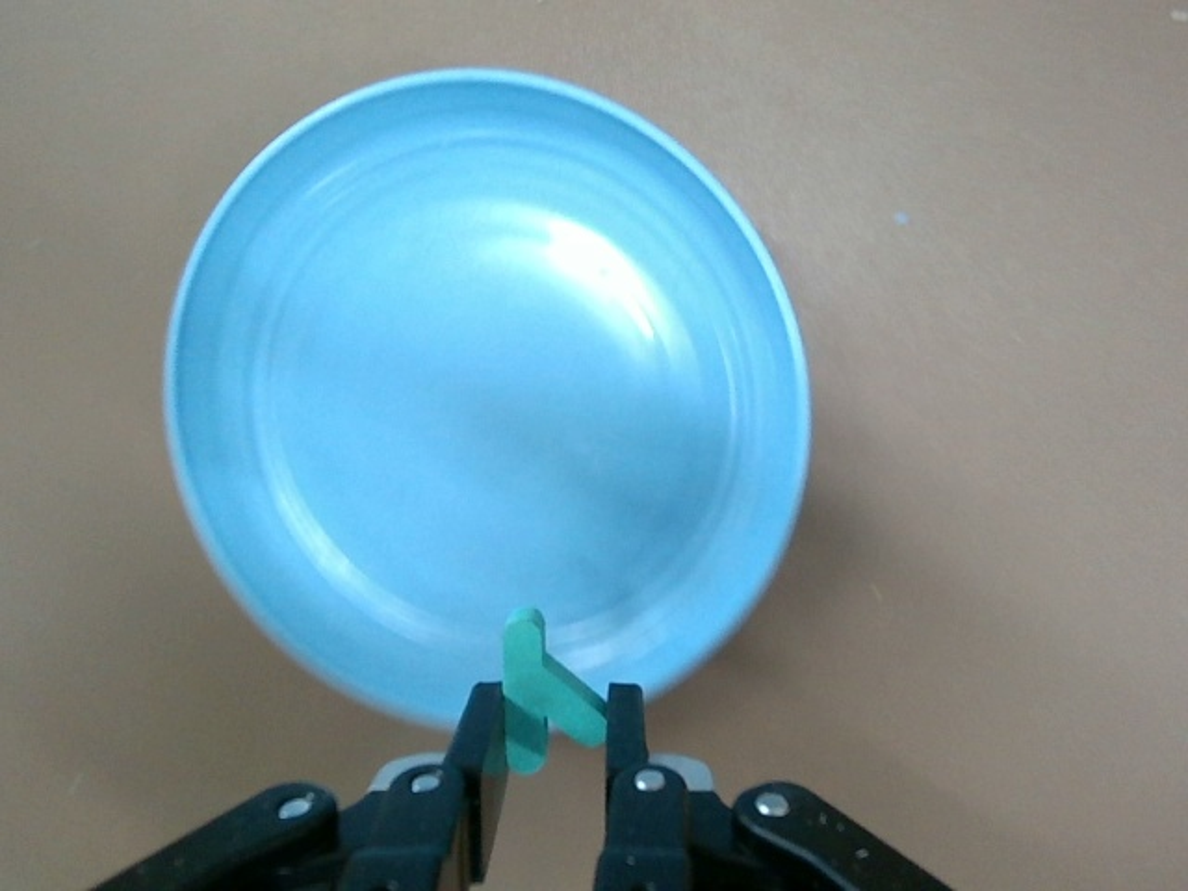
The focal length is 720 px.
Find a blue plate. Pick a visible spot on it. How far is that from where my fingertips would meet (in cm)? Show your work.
Where the fingertips would meet: pixel (554, 725), depth ≈ 16.4 cm
Blue plate: pixel (485, 375), depth ≈ 22.7 cm
Forward = object depth - fingertip depth = 22.7 - 16.4 = 6.3 cm
Right of the fingertips ≈ -2.6 cm
Down from the fingertips ≈ -8.7 cm
Total distance = √(forward² + right² + down²) = √(6.3² + (-2.6)² + (-8.7)²) = 11.1 cm
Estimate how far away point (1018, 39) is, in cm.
19.6
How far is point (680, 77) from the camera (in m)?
0.209
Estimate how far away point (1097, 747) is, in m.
0.230
